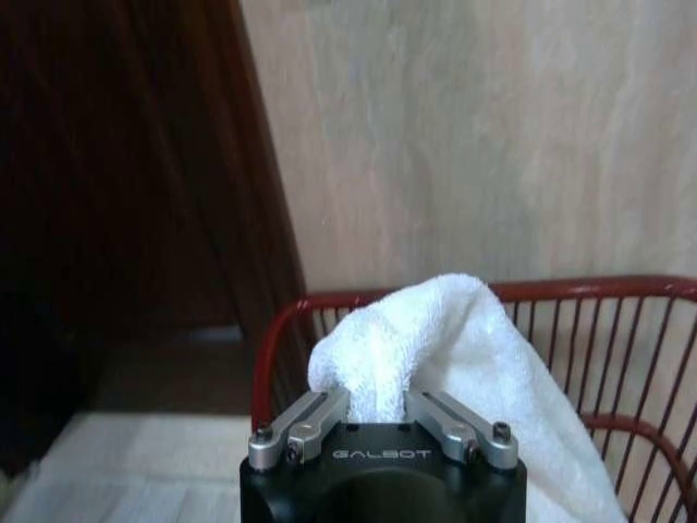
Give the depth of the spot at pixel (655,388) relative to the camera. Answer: 0.351 meters.
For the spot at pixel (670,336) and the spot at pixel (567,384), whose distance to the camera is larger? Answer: The spot at pixel (567,384).
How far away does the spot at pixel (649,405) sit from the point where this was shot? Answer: 0.361 meters.
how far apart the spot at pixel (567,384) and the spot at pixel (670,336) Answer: 0.097 meters.
